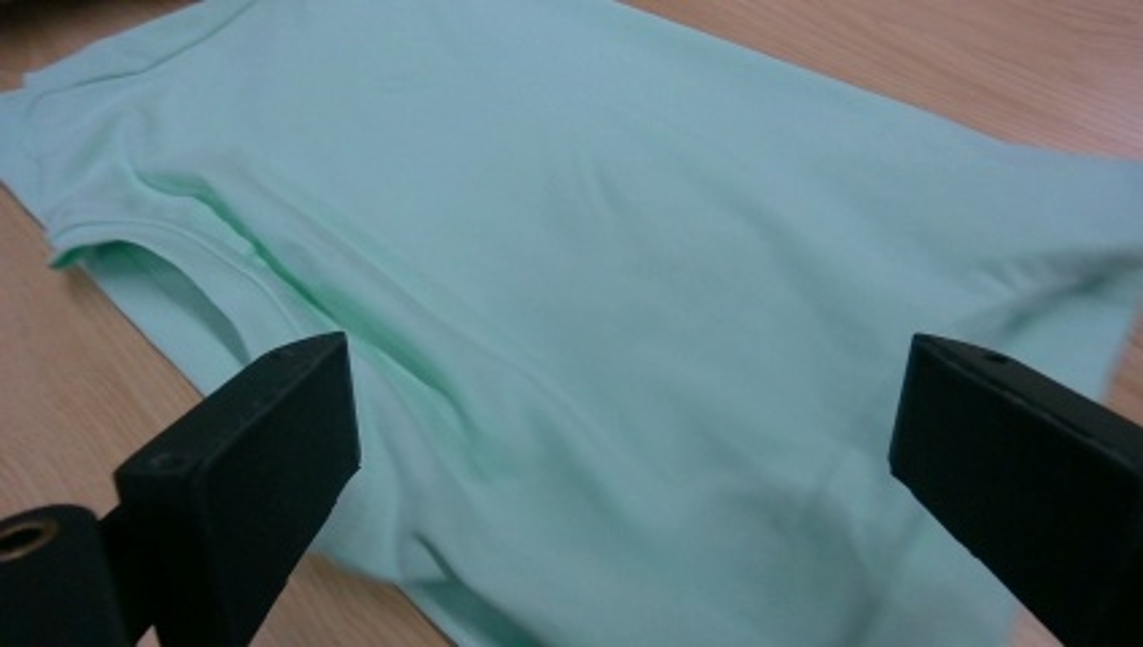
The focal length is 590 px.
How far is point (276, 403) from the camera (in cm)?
6.9
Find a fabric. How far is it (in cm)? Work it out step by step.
Position in the image: (629, 235)
Edge pixels: (137, 319), (1129, 326)
Size in pixels = sqrt((1129 - 137)^2 + (326 - 319)^2) = 992 px
Real size ≈ 26.3 cm
Distance from the camera = focal length * real size / size in pixels = 590 * 26.3 / 992 = 15.6 cm
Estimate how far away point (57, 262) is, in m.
0.177
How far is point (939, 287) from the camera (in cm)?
15.1
